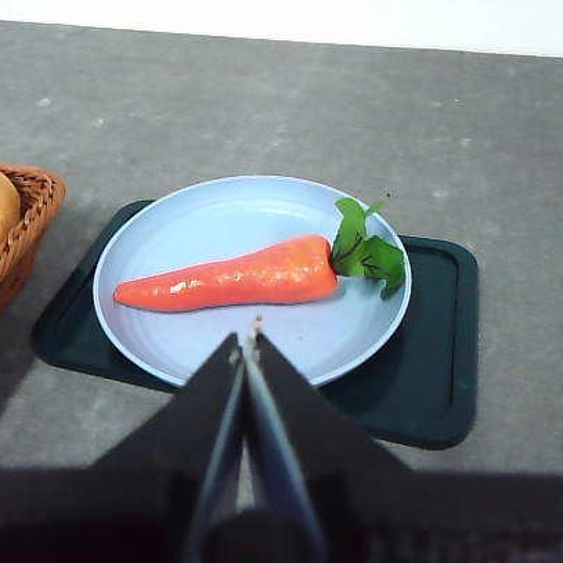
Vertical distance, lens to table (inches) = 11.7
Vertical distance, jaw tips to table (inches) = 7.8
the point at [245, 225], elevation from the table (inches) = 0.6
